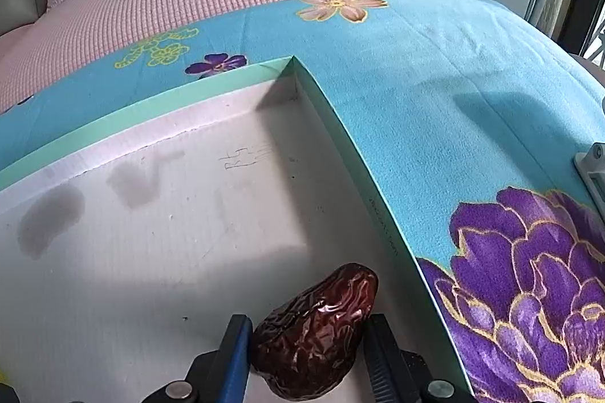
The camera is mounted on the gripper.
To bring the wrinkled dark date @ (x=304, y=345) to the white tray @ (x=105, y=260), should the robot move it toward the left or the right side of the image?
A) left B) right
Answer:
A)
Check this for me: is the wrinkled dark date narrower than 0.077m?
A) Yes B) No
Answer:
A)
Image question: is the white tray @ (x=105, y=260) up or down from the wrinkled dark date?
A) down B) up
Answer:
B)
From the camera's point of view, does the white tray @ (x=105, y=260) need to move closer or farther to get to the wrinkled dark date?
A) farther B) closer
Answer:
B)
